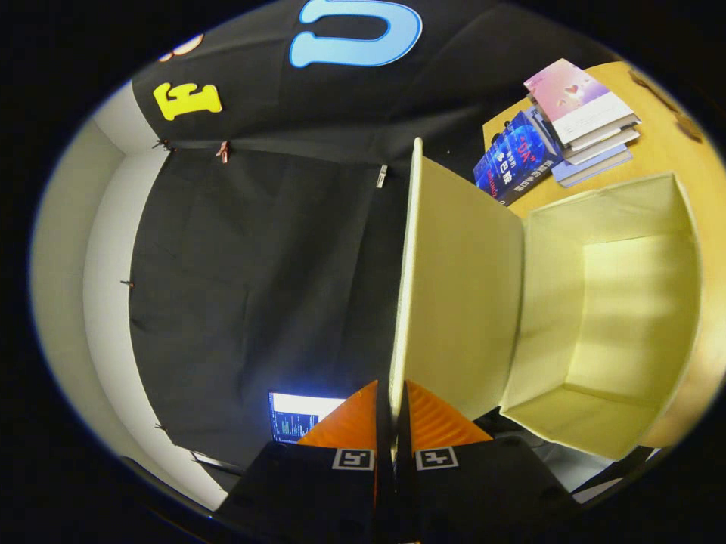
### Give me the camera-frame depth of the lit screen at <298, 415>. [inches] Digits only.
29.4

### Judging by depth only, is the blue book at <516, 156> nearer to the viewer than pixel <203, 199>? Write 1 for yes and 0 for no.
1

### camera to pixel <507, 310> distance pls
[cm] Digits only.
20.7

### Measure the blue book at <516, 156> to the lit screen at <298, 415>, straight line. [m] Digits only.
1.106

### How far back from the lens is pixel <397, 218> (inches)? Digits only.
38.4

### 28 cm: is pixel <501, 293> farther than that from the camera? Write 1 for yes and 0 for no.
0

